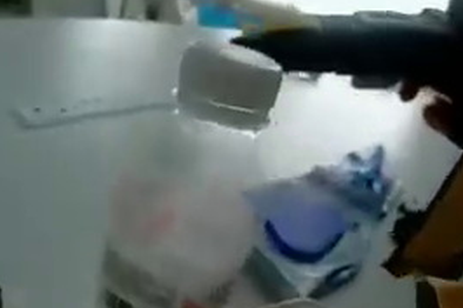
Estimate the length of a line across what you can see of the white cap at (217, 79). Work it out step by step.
True size: about 3.2 cm
Endpoints: (179, 68), (276, 96)
Size in the image = sqrt((276 - 179)^2 + (96 - 68)^2) = 101 px
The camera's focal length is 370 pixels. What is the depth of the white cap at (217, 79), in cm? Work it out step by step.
Depth = focal length * true size / size in the image = 370 * 3.2 / 101 = 11.7 cm
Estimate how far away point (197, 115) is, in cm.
11.5
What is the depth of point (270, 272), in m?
0.260
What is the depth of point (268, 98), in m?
0.115
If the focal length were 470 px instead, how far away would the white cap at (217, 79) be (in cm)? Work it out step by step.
Depth = focal length * true size / size in the image = 470 * 3.2 / 101 = 14.9 cm
